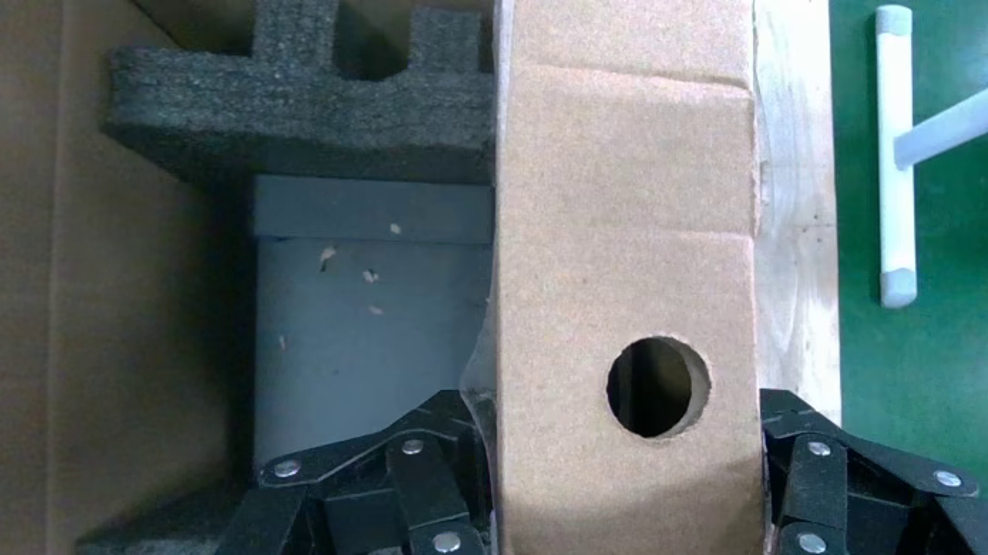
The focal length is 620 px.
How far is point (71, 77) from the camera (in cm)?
30.3
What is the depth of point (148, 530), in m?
0.34
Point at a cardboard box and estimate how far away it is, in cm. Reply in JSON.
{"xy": [629, 525], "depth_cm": 11.6}
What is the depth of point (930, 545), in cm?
10.4
